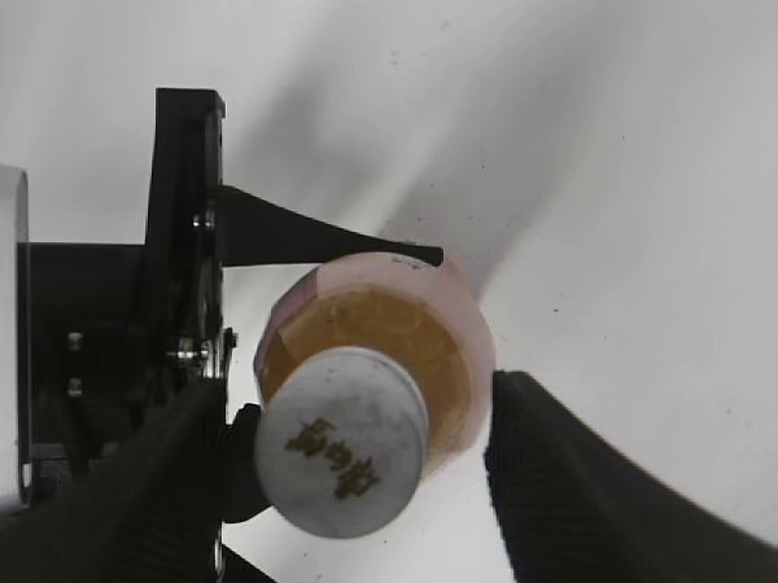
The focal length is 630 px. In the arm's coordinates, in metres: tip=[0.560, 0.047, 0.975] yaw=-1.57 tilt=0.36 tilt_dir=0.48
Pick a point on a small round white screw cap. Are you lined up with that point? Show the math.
Small round white screw cap: at (341, 441)
Where the gripper would land: (360, 420)
Error right in the image ≈ -0.001 m
Error up in the image ≈ 0.003 m
Image right, in the arm's axes = (cos(yaw), sin(yaw)) = (cos(-1.57), sin(-1.57)) = (0.001, -1.000)
Image up, in the arm's axes = (-sin(yaw), cos(yaw)) = (1.000, 0.001)
Move = error right × image right + error up × image up = -0.001 × (0.001, -1.000) + 0.003 × (1.000, 0.001) = (0.003, 0.001) m
Target = tip + move = (0.560, 0.047) + (0.003, 0.001) = (0.563, 0.048) m
Length of the move = √(0.003² + 0.001²) = 0.003 m
Lined up (within 0.02 m)? 0.003 < 0.02, so yes
